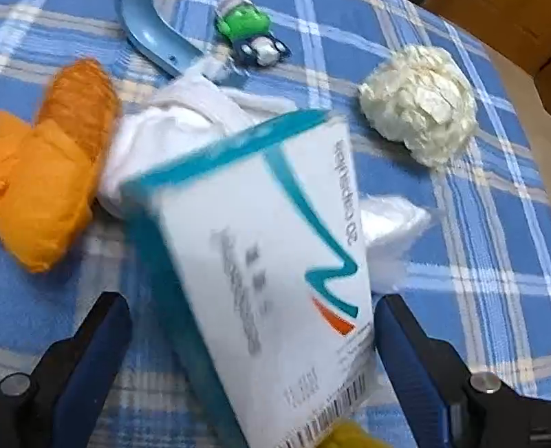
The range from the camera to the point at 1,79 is 13.6 centimetres.
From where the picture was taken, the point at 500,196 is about 22.7 centimetres away.
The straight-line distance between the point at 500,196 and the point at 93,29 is 23.7 centimetres.
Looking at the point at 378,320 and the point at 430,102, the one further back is the point at 430,102.
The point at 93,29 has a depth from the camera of 16.6 centimetres.
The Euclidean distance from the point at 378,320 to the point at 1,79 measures 16.2 centimetres.
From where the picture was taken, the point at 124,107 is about 15.4 centimetres away.
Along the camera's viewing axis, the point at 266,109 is 14.6 centimetres out.
